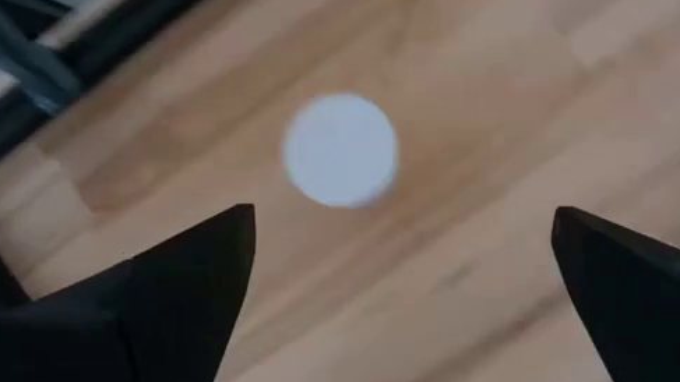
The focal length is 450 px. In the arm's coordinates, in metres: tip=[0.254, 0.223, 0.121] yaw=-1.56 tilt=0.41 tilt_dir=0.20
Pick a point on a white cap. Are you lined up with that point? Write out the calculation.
White cap: at (340, 145)
Where the gripper would land: (414, 201)
Error right in the picture: about -0.029 m
Error up in the picture: about 0.025 m
Picture right, in the arm's axes = (cos(yaw), sin(yaw)) = (cos(-1.56), sin(-1.56)) = (0.011, -1.000)
Picture up, in the arm's axes = (-sin(yaw), cos(yaw)) = (1.000, 0.011)
Move = error right * picture right + error up * picture up = -0.029 * (0.011, -1.000) + 0.025 * (1.000, 0.011) = (0.025, 0.029) m
New position = tip + move = (0.254, 0.223) + (0.025, 0.029) = (0.279, 0.252) m
Length of the move = sqrt(0.025^2 + 0.029^2) = 0.038 m
Lined up (within 0.02 m)? 0.038 >= 0.02, so no
